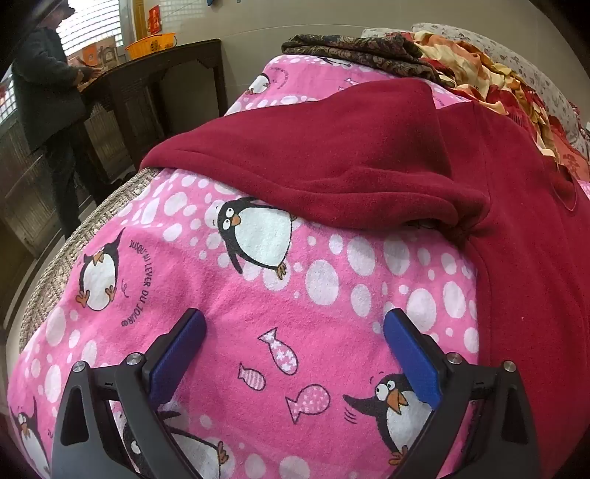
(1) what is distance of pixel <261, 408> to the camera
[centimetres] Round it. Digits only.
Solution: 8
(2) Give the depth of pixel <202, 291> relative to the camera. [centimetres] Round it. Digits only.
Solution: 11
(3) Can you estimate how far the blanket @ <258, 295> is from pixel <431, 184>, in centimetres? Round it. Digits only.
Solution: 11
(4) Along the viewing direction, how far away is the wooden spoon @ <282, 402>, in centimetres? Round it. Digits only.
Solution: not found
